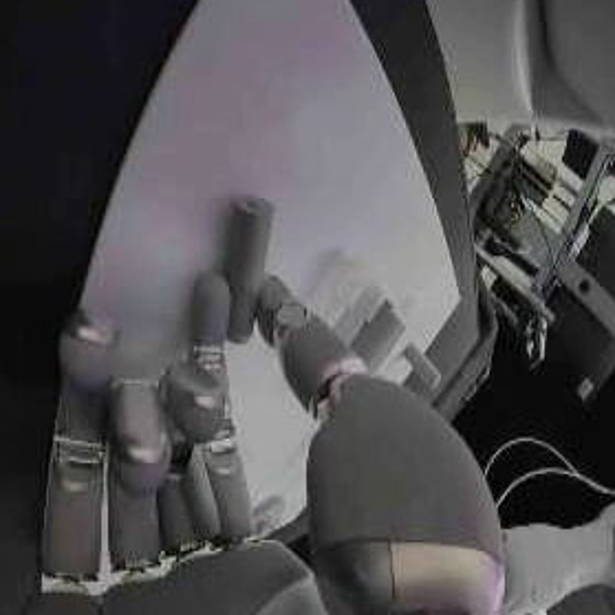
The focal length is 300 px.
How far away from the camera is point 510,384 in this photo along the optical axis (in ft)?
6.118

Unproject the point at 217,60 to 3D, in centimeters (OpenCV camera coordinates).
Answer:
(-2.5, -6.2, 7.9)

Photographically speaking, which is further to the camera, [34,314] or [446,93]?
[446,93]

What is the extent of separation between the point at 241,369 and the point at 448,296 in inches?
10.38

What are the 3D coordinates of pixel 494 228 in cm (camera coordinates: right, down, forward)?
(74.5, -27.3, 107.5)

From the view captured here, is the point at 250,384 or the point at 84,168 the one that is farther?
the point at 250,384

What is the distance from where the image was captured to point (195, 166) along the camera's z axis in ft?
0.298

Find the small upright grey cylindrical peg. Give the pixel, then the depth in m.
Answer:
(245,254), 0.112 m

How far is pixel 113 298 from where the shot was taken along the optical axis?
9.1 centimetres

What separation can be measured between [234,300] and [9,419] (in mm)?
109

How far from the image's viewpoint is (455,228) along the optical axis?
0.812 ft

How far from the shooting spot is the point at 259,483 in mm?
251

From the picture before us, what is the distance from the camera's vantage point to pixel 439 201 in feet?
0.675

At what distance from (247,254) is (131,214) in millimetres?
44

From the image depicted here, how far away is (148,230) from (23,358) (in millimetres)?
64

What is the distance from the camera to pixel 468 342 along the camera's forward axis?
607mm

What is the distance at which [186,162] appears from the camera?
8.8 centimetres

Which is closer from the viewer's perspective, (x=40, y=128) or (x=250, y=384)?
(x=40, y=128)
